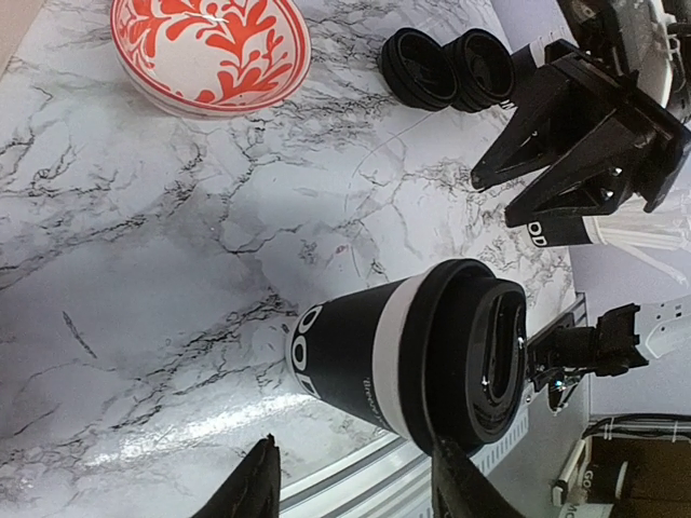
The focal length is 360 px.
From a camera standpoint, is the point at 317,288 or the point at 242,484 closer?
the point at 242,484

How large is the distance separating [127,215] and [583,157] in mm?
230

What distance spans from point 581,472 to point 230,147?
31.46 inches

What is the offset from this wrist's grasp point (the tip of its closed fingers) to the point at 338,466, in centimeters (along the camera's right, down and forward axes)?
(-1.1, 8.9, 13.9)

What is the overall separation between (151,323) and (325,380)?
96 millimetres

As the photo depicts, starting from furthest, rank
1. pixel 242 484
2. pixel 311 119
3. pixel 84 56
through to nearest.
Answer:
1. pixel 311 119
2. pixel 84 56
3. pixel 242 484

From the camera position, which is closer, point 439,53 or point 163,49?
point 163,49

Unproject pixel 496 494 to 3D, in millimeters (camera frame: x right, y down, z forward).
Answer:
(30, 48, 62)

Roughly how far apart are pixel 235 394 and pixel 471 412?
0.446 ft

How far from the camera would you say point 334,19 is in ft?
0.94

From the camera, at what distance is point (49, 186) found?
14.1cm

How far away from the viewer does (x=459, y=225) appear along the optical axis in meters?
0.36

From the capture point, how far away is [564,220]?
1.291 feet

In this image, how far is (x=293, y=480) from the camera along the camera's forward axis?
208mm

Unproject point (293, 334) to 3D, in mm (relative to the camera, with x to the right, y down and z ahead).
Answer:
(-37, 42, 224)

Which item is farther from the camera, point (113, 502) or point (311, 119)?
point (311, 119)

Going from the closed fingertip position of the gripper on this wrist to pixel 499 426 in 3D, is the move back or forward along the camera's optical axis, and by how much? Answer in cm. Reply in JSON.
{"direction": "forward", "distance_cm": 4.3}

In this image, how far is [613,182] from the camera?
0.16m

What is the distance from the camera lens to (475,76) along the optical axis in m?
0.35

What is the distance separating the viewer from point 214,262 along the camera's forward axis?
0.20 m

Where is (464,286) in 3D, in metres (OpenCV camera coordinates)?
(0.043, 0.008, 0.136)

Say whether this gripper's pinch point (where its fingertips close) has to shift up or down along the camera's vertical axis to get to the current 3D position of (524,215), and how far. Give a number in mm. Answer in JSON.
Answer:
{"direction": "up", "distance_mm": 78}

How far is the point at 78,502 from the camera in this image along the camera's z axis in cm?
12.6

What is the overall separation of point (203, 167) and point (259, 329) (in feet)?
0.34

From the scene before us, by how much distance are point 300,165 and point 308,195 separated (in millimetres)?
22

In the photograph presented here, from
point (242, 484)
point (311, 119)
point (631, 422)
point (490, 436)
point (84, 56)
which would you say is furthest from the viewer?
point (631, 422)

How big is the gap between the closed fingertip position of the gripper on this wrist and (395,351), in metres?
0.04
